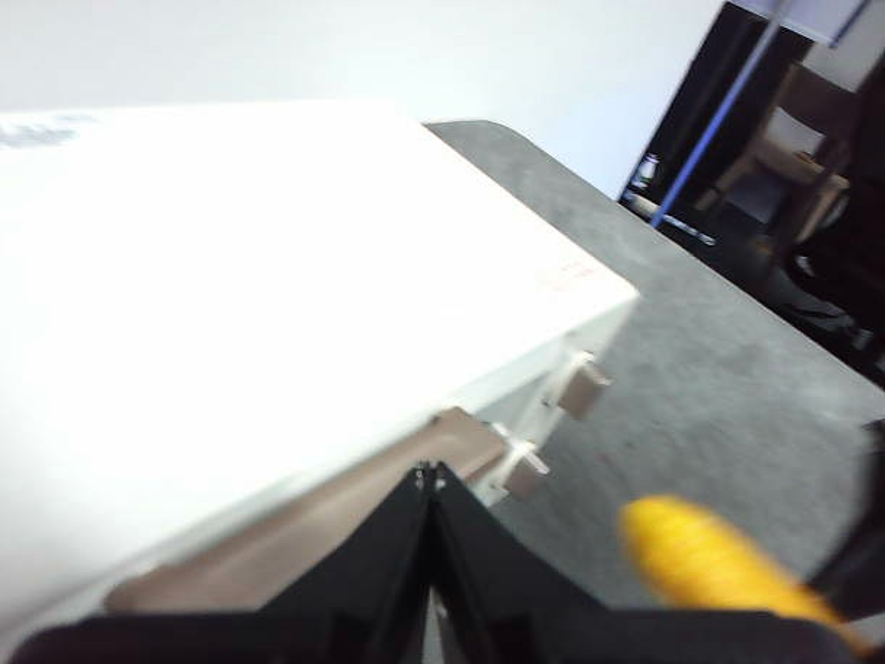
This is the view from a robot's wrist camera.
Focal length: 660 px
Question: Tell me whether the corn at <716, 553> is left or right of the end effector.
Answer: Looks like right.

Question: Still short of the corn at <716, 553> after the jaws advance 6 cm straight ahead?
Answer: Yes.

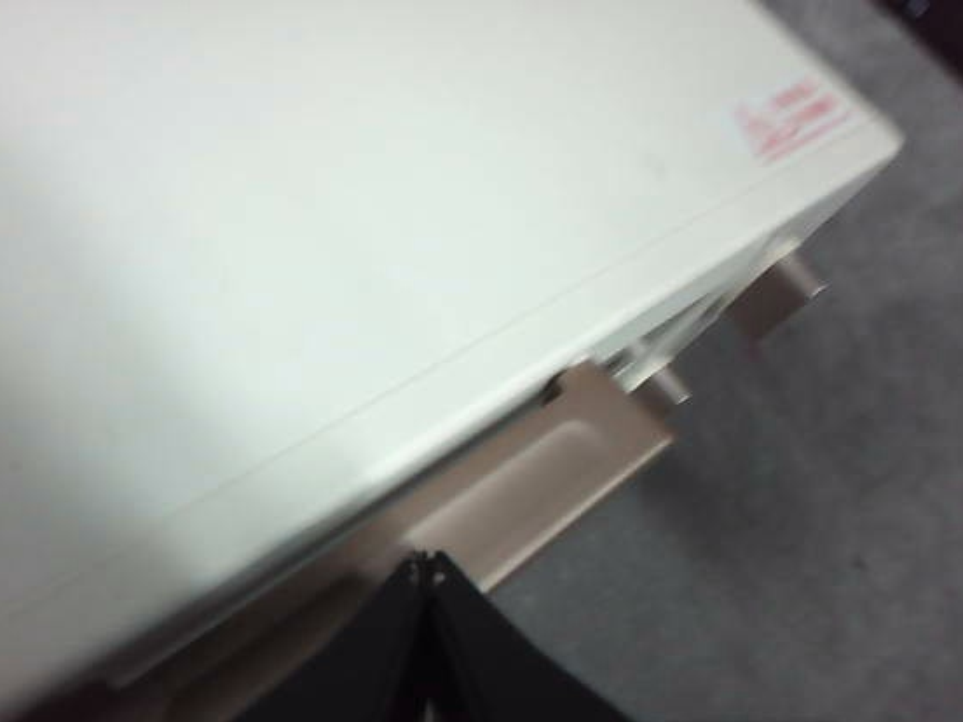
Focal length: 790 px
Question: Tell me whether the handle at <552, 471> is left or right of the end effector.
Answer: Looks like right.

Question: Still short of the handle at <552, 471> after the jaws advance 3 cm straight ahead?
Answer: Yes.

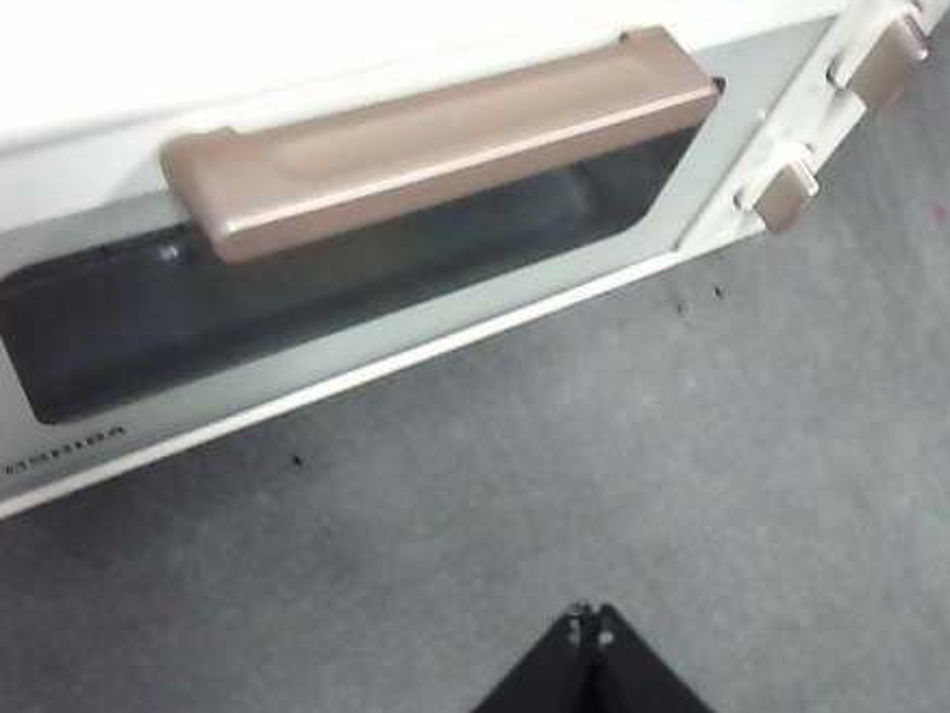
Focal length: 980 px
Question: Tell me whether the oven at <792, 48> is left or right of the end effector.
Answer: Looks like right.

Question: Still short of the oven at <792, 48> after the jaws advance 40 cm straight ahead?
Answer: No.

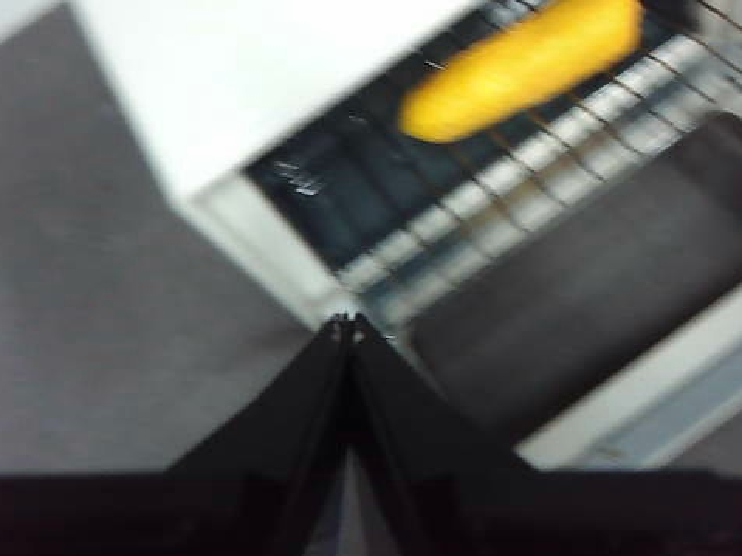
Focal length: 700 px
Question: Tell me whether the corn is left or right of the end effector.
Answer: Looks like right.

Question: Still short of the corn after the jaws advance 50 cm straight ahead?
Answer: No.

